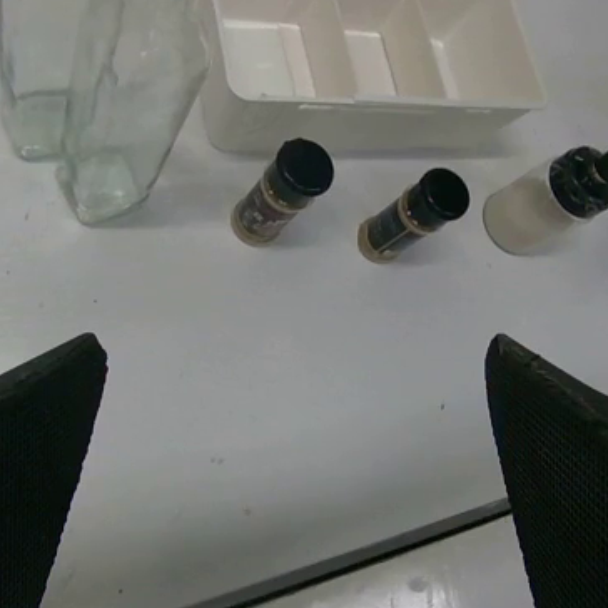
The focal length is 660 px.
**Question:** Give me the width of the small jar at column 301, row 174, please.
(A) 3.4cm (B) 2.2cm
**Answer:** A

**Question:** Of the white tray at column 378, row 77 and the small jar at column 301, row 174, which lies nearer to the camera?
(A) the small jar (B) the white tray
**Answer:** A

